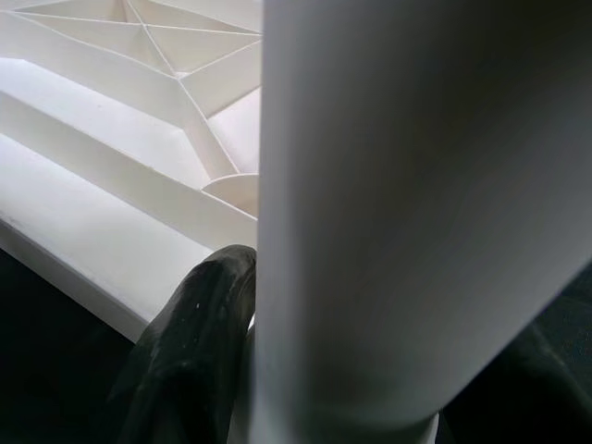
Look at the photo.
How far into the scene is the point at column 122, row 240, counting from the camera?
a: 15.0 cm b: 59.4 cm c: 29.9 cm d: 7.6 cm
a
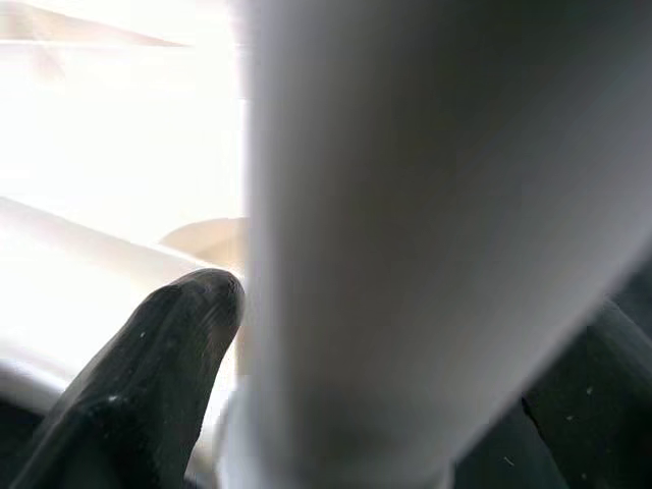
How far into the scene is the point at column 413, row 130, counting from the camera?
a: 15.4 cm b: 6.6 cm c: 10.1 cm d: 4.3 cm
b
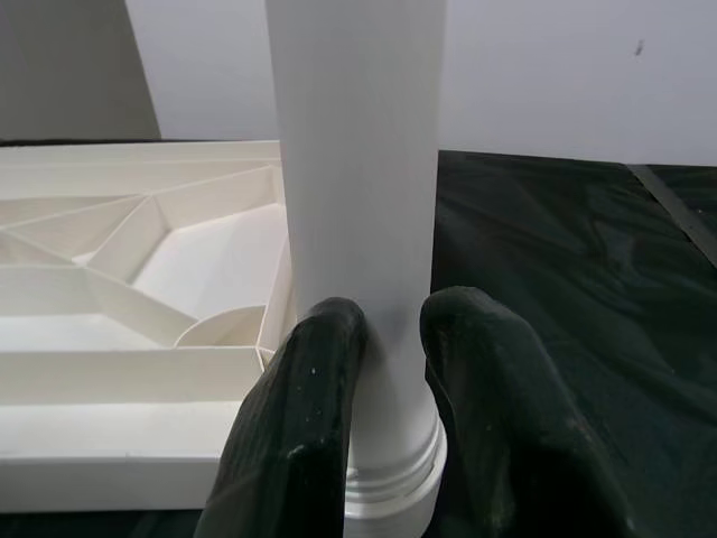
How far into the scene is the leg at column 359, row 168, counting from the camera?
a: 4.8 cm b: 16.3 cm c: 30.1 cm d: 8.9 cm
d
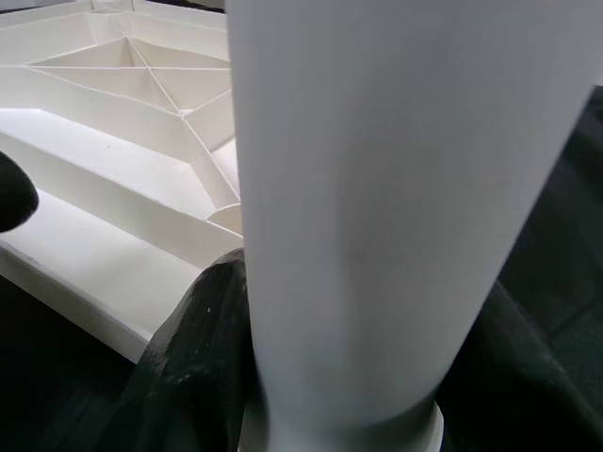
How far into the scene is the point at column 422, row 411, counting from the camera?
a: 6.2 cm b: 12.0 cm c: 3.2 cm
a
